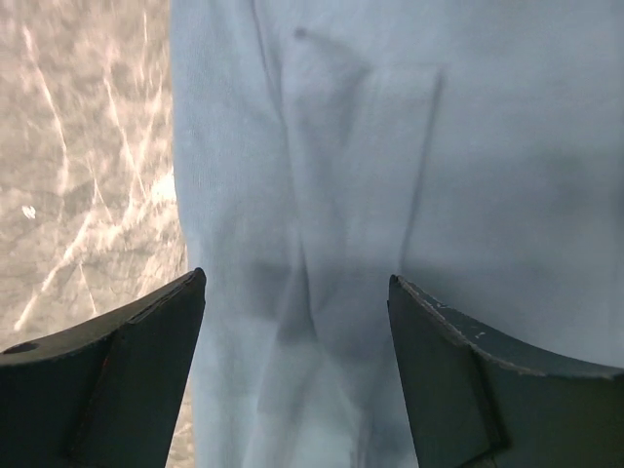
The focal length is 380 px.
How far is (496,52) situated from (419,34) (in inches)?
1.33

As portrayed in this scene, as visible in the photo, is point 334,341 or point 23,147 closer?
point 334,341

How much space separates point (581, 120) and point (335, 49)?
0.363ft

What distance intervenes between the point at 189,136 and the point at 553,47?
0.167 meters

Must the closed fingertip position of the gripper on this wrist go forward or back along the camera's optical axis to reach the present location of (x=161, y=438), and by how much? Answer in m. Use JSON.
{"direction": "back", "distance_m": 0.041}

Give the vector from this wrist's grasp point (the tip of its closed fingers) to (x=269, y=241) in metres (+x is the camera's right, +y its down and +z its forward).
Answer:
(-0.014, -0.015, 0.034)

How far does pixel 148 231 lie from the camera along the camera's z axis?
0.193 metres

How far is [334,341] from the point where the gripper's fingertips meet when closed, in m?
0.045

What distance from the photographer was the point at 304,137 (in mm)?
177

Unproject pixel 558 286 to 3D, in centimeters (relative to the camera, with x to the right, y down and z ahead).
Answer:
(10.7, 2.1, 16.3)

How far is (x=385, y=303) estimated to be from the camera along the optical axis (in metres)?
0.173

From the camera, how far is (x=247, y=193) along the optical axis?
0.184 m

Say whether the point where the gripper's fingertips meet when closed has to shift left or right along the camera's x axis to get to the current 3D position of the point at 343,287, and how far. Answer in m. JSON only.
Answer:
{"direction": "right", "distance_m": 0.021}

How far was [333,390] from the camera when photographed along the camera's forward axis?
18.0cm

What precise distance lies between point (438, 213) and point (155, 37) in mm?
158

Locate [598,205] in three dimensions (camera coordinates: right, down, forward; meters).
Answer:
(0.122, -0.013, 0.160)

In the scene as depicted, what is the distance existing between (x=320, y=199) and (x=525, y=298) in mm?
100

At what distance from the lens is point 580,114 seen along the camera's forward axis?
161 mm

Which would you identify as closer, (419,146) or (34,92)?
(419,146)

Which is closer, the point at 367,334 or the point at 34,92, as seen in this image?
the point at 367,334

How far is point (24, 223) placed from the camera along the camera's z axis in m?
0.202

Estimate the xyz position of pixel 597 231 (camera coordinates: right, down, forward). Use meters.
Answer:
(0.122, -0.002, 0.160)

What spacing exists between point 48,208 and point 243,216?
107 mm

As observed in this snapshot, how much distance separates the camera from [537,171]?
16.4 cm

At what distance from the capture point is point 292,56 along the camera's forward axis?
6.88 inches
